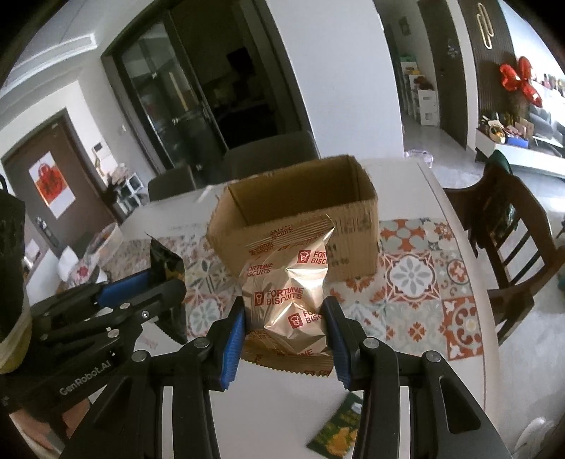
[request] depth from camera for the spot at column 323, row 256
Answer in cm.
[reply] In this image, the depth of the spot at column 323, row 256 is roughly 10.6cm.
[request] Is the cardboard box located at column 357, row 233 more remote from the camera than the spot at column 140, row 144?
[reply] No.
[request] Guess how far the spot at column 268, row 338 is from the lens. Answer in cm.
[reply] Looking through the camera, the spot at column 268, row 338 is about 9.6cm away.
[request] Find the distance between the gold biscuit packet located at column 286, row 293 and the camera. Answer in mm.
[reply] The gold biscuit packet located at column 286, row 293 has a depth from the camera of 99mm.
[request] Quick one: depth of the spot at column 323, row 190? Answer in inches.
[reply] Measured from the camera, the spot at column 323, row 190 is 15.0in away.
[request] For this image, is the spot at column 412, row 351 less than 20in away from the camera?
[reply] Yes.
